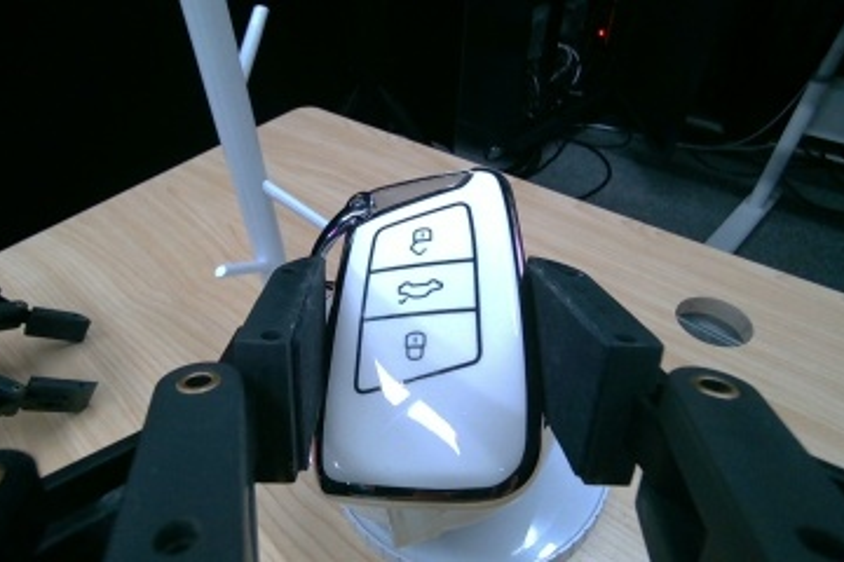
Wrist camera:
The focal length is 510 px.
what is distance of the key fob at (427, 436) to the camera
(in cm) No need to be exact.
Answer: 9 centimetres
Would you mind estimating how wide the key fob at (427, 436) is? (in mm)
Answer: 39 millimetres
